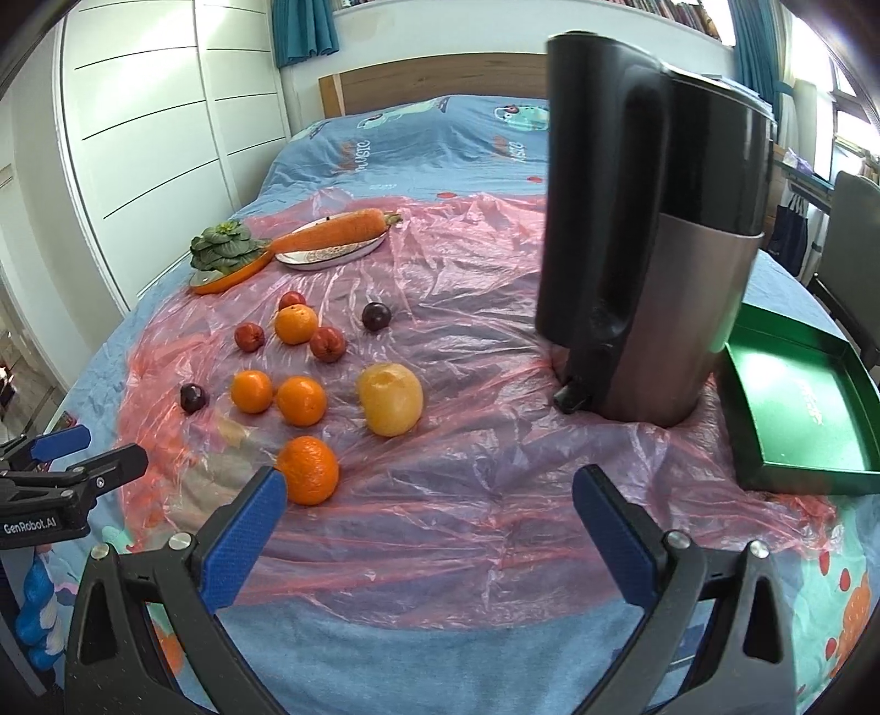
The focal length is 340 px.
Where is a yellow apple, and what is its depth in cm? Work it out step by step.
Location: (391, 399)
Edge pixels: (380, 363), (403, 434)
Span in the image = √((403 - 380)² + (434 - 363)²) = 75 px
Real span ≈ 5.2 cm
Depth = focal length · real span / span in the image = 340 · 5.2 / 75 = 23.6 cm
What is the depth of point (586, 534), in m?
0.160
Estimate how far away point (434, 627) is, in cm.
13.7
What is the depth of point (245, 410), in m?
0.261
